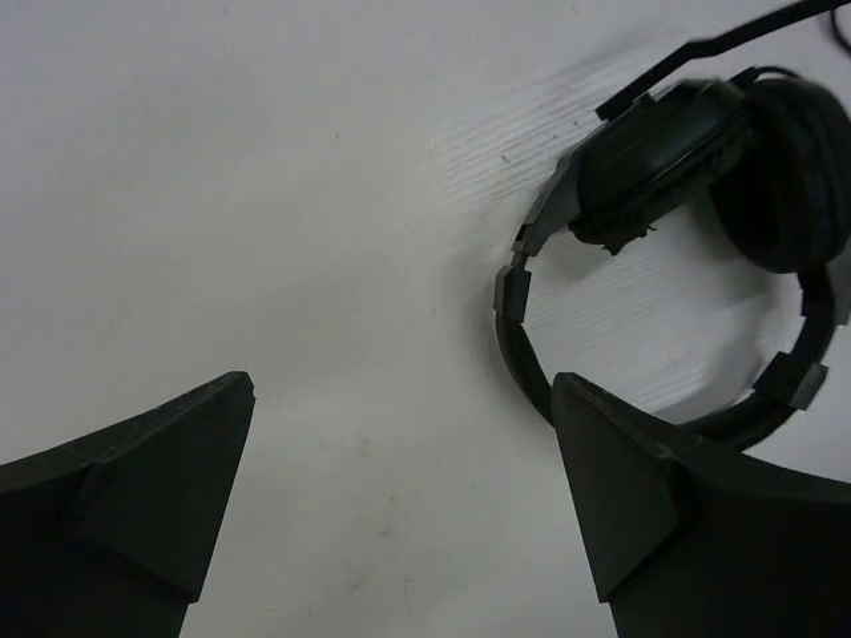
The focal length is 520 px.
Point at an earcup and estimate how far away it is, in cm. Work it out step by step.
Pixel: (785, 200)
Opposite edges: (780, 79), (780, 271)
Apparent size = 271 - 79 = 192 px
Actual size ≈ 8.8 cm
Distance = focal length * actual size / apparent size = 520 * 8.8 / 192 = 23.8 cm
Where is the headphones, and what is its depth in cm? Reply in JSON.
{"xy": [761, 138], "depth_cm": 22.9}
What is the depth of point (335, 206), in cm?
28.8
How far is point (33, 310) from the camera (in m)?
0.29
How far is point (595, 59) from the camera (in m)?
0.28
